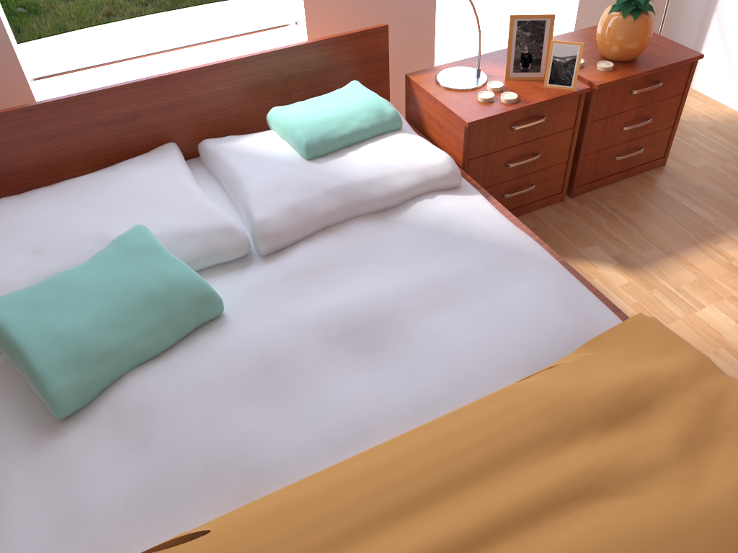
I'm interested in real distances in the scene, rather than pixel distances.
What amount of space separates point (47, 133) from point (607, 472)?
5.37 feet

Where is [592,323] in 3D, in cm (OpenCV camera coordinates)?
(48, 10, 138)

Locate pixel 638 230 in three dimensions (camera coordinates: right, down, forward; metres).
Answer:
(0.88, -0.15, 2.10)

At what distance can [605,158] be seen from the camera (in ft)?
7.24

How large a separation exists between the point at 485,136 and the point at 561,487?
114 centimetres

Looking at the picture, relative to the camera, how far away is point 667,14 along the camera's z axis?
2.63 m

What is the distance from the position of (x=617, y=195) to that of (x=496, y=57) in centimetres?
64

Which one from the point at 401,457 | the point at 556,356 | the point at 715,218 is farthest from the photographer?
the point at 715,218

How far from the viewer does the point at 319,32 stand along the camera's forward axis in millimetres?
2217

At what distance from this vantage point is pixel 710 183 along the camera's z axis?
2.28 m

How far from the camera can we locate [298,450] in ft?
3.85

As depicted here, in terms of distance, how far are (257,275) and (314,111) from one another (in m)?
0.56

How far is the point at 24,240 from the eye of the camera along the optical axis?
1549 millimetres

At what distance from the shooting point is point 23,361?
1224 mm

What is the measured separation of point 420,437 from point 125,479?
535 mm

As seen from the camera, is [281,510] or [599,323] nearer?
[281,510]

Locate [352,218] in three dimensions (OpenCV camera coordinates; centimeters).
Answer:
(-4, -15, 168)

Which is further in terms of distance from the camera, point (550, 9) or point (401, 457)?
point (550, 9)

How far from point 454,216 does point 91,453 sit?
999mm

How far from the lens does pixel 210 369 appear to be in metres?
1.31

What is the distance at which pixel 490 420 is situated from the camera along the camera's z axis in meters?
1.16

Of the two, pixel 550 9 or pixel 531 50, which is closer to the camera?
pixel 531 50

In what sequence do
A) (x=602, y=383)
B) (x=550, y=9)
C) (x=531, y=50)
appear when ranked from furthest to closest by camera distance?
(x=550, y=9) → (x=531, y=50) → (x=602, y=383)
